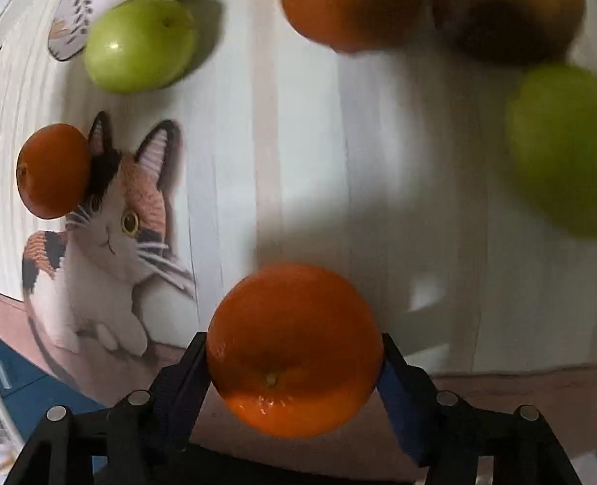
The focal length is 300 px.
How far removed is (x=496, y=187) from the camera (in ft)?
0.330

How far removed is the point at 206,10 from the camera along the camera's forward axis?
129mm

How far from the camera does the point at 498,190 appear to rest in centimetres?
10.0

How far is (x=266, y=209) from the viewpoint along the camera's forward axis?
13.1 centimetres

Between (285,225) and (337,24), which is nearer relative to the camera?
(337,24)

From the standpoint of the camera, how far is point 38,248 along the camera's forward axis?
20.2cm

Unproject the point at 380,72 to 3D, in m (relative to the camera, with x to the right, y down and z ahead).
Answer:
(0.035, -0.072, 0.110)

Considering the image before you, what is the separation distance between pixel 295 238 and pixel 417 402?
8.1 centimetres

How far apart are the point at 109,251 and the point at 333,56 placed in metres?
0.169

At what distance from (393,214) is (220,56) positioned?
11.5 cm

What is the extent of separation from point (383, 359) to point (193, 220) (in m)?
0.107

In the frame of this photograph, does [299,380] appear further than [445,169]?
No

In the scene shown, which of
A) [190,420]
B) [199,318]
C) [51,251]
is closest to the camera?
[190,420]

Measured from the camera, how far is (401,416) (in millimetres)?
74

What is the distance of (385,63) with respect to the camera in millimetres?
108

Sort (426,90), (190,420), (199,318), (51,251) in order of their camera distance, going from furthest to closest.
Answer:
(51,251), (199,318), (426,90), (190,420)

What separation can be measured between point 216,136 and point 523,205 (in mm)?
140

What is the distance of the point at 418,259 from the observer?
0.372ft

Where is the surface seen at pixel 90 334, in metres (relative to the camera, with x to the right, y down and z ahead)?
(-0.160, 0.069, 0.185)

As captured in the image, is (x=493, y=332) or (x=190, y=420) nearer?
(x=190, y=420)

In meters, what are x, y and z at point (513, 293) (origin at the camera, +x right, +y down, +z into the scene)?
(0.090, 0.020, 0.102)

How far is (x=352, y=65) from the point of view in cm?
11.3

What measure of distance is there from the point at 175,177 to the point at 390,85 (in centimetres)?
11.1
